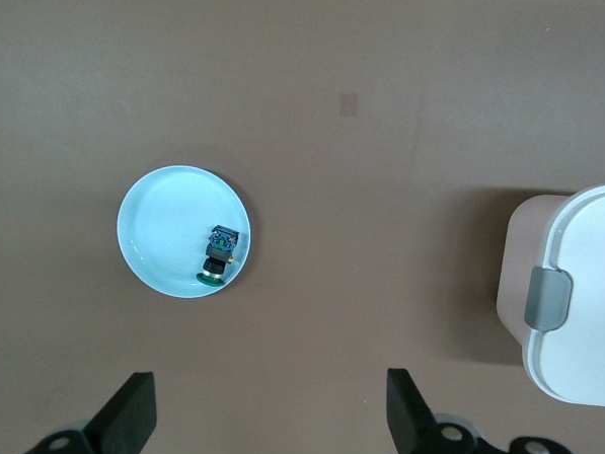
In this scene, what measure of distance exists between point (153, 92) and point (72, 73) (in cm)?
11.2

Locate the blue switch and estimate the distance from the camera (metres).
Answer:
(219, 252), 0.522 metres

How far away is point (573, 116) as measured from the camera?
19.97 inches

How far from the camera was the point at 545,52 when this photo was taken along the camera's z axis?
1.622ft

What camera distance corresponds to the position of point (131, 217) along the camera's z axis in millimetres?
537

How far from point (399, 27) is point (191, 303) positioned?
467 mm

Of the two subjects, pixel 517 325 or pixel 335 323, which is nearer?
pixel 517 325

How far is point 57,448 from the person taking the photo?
3.91 inches

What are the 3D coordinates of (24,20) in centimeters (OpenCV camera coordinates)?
(-36.2, -26.9, 50.5)

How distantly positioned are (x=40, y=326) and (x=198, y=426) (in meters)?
0.28

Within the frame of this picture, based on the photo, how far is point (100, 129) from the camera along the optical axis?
1.729 ft

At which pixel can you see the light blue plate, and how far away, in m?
(159,233), 0.547 m

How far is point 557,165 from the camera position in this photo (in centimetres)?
51.9

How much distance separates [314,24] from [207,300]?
0.40m

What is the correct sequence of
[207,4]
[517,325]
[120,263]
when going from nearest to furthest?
[517,325] < [207,4] < [120,263]

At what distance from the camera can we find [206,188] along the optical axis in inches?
20.99

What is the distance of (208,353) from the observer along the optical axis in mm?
582

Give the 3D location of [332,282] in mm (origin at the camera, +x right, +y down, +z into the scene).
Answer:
(43, 78, 557)

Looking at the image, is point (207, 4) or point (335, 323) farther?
point (335, 323)
